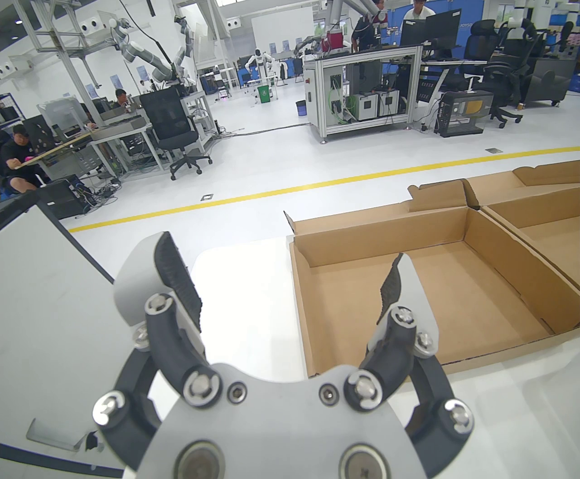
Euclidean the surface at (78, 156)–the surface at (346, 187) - 372 centimeters
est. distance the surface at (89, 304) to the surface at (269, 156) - 269 centimeters
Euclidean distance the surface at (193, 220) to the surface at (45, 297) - 169 centimeters
